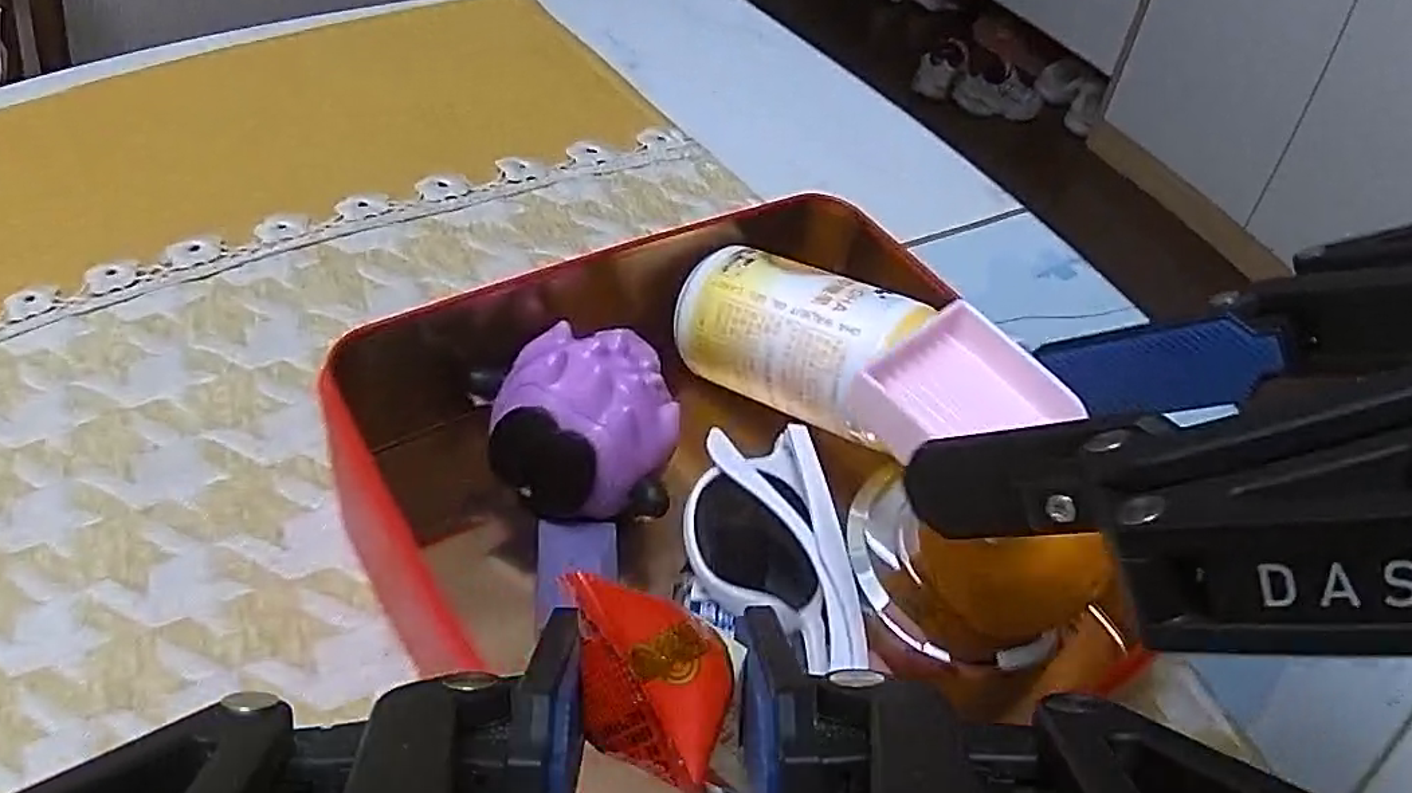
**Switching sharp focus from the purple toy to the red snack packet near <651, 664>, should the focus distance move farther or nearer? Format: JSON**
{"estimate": "nearer"}

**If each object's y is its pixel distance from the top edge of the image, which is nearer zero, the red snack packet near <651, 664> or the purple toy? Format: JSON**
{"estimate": "the purple toy"}

